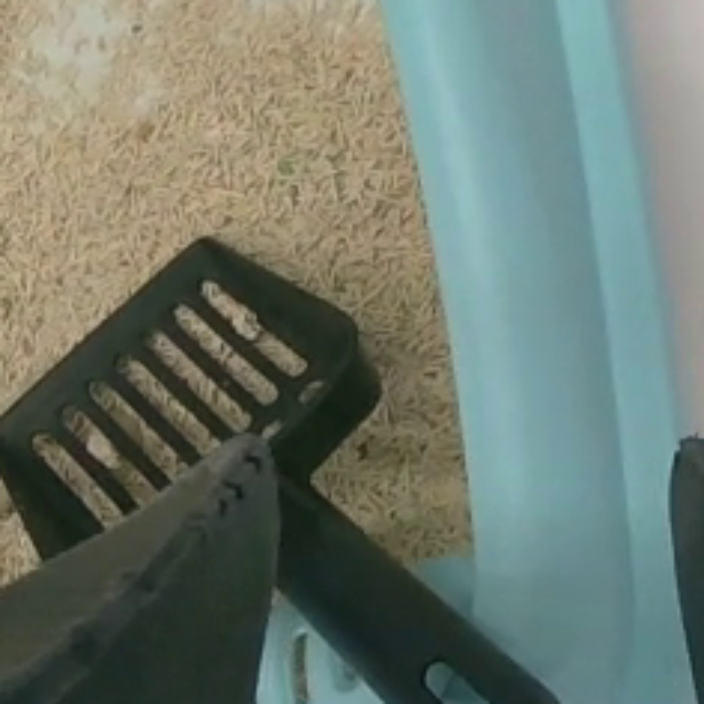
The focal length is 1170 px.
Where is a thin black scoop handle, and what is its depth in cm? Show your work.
Location: (386, 624)
Endpoints: (365, 679), (443, 601)
Size in the image = √((443 − 365)² + (679 − 601)²) = 110 px
True size ≈ 2.1 cm
Distance = focal length × true size ÷ size in the image = 1170 × 2.1 ÷ 110 = 22.3 cm
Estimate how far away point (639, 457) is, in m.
0.245
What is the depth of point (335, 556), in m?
0.243
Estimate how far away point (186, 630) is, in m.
0.100
